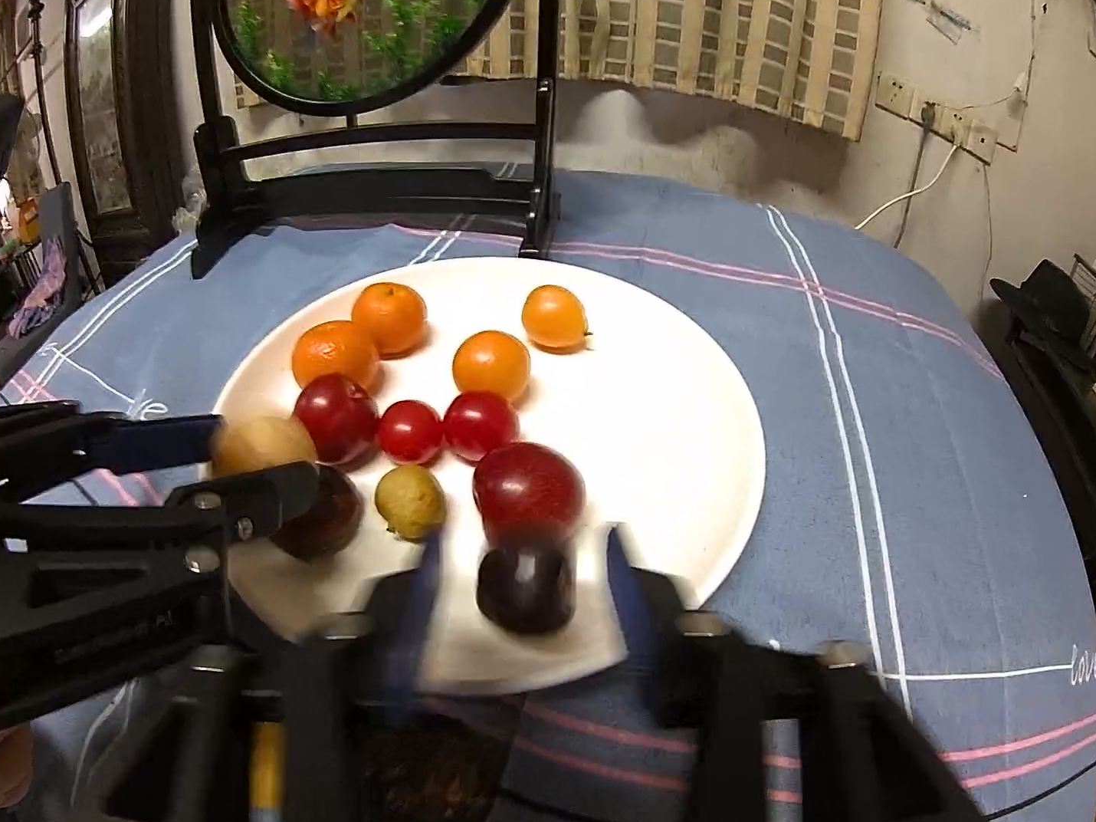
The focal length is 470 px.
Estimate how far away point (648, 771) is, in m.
0.12
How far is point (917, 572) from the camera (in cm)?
15.6
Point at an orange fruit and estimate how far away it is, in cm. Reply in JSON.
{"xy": [389, 312], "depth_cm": 24.6}
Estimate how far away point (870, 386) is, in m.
0.24
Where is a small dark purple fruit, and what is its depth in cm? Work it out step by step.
Pixel: (526, 579)
Endpoints: (477, 583), (574, 583)
Size in the image = 574 - 477 = 97 px
True size ≈ 3.2 cm
Depth = focal length · true size / size in the image = 470 · 3.2 / 97 = 15.5 cm
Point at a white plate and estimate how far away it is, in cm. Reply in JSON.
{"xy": [657, 423], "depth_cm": 22.4}
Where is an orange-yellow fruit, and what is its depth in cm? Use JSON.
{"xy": [334, 346], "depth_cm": 21.3}
